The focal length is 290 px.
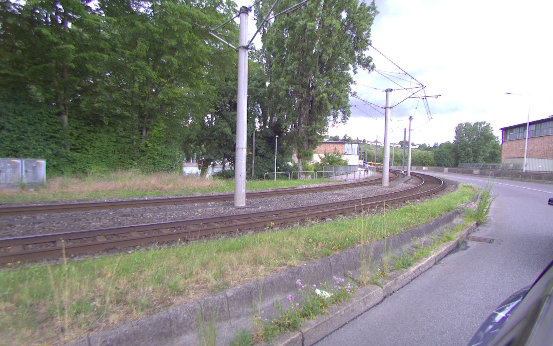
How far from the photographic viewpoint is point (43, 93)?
1303 centimetres

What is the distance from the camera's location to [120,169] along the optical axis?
16.0m

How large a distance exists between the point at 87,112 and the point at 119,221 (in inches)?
529

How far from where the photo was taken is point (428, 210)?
8.21 m

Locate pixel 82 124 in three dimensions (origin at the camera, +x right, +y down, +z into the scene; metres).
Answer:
(-9.99, -2.29, 15.00)

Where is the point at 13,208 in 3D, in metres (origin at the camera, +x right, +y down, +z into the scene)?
(-7.69, 1.12, 8.50)

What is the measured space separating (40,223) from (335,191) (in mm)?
12266

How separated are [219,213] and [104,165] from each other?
1017cm

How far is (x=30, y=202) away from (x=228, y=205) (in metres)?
6.52

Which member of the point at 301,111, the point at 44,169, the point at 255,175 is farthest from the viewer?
the point at 255,175

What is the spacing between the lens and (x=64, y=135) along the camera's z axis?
558 inches

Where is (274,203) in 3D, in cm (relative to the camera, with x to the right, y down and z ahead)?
(5, 126, 1113)

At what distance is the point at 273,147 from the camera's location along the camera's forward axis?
29.9 meters

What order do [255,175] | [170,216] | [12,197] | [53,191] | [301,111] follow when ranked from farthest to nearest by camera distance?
[255,175] → [301,111] → [53,191] → [12,197] → [170,216]

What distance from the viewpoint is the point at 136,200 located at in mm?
10659

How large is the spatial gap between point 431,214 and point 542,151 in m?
52.9

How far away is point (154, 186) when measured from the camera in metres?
13.5

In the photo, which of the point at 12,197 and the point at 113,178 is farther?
the point at 113,178

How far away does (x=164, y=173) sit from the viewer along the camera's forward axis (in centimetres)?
1742

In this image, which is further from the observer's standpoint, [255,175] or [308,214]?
[255,175]

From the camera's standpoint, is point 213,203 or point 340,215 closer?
point 340,215

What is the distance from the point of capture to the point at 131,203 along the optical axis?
914 centimetres

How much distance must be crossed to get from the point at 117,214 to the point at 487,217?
10.5m
